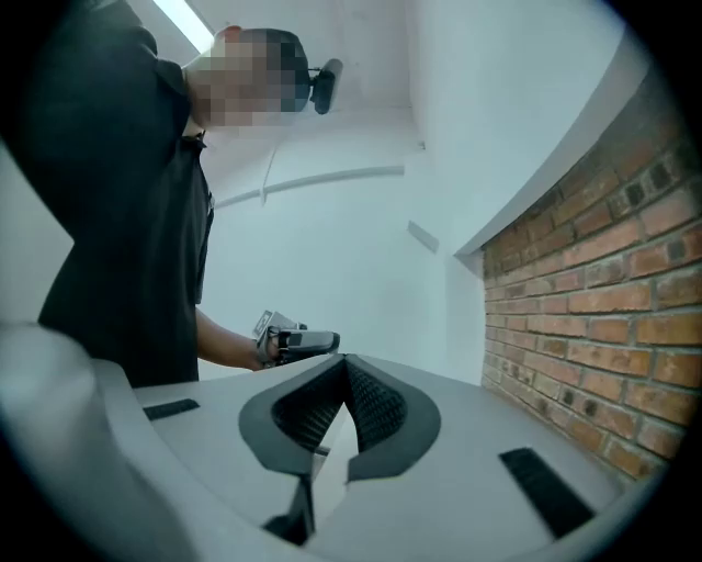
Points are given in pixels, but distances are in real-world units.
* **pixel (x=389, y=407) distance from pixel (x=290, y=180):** 1.64 metres.
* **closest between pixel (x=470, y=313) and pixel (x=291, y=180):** Pixel (x=470, y=313).
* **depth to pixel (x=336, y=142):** 1.29 metres.
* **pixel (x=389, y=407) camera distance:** 0.06 metres.
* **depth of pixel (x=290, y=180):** 1.31 metres.
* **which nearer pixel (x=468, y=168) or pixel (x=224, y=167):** Pixel (x=468, y=168).
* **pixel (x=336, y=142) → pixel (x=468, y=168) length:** 1.28 metres.
